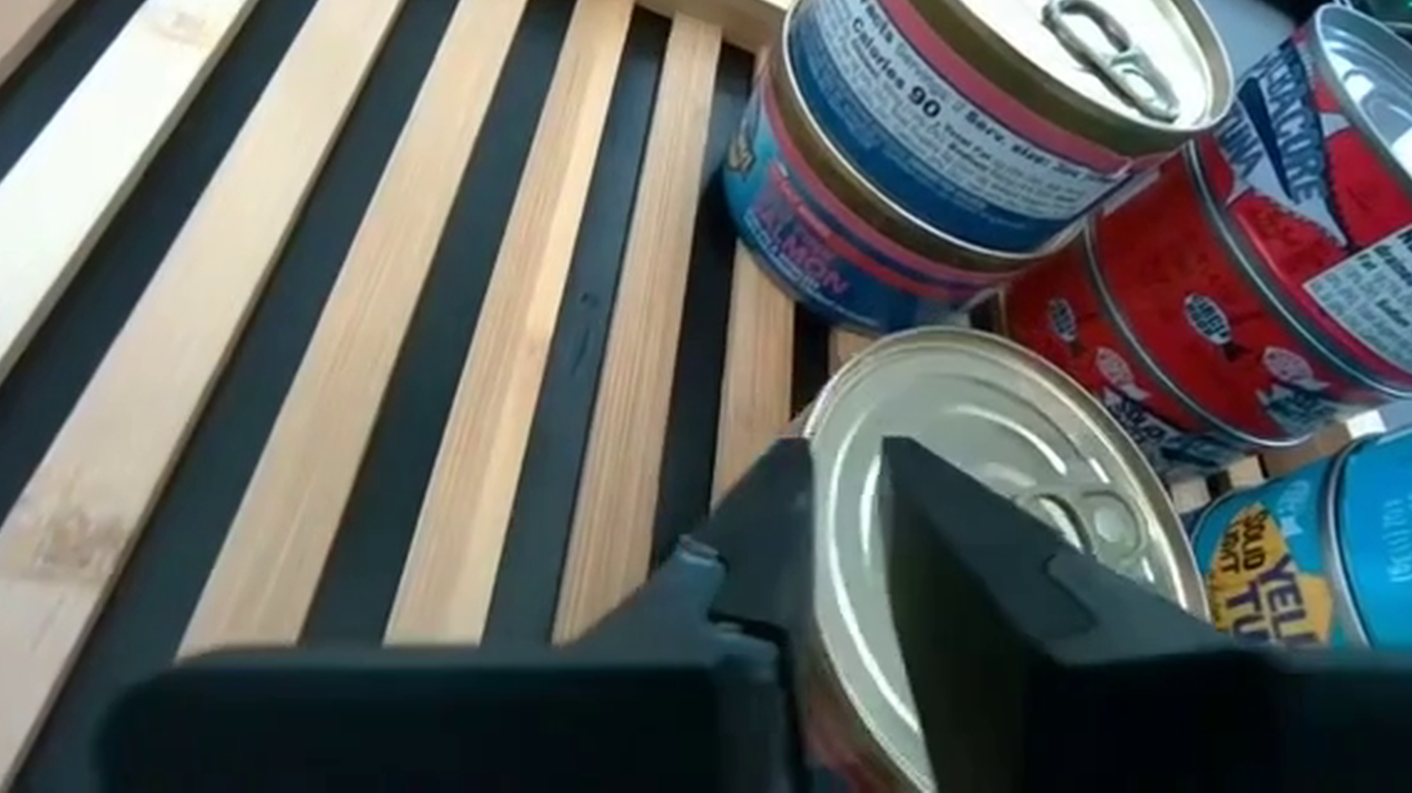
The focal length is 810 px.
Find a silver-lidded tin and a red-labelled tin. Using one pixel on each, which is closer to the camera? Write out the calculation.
Silver-lidded tin: pixel (943, 384), depth ~ 14.7 cm
Red-labelled tin: pixel (1259, 381), depth ~ 17.6 cm
Compare the depths: 14.7 < 17.6
Closer to the camera: silver-lidded tin
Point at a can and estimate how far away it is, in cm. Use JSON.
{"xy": [1385, 197], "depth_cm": 14.6}
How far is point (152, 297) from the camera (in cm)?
13.8
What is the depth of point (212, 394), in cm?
13.9
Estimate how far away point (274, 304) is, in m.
0.15
